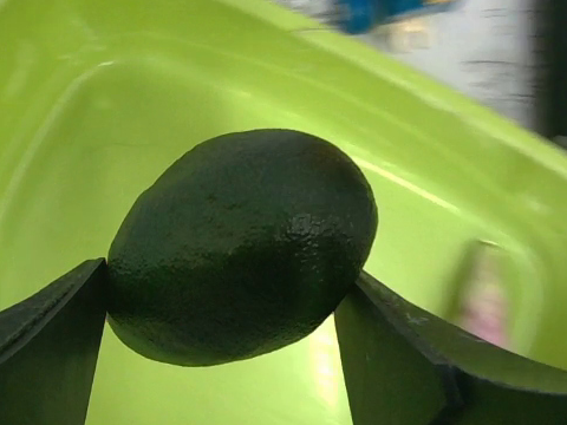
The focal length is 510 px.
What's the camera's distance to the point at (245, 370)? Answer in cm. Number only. 29.4
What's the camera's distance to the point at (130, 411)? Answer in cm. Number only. 28.6
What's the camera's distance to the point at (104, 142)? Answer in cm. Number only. 27.5
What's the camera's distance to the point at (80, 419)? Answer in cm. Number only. 11.7
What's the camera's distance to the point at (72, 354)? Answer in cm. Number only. 10.7
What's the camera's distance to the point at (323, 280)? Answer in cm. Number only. 11.4
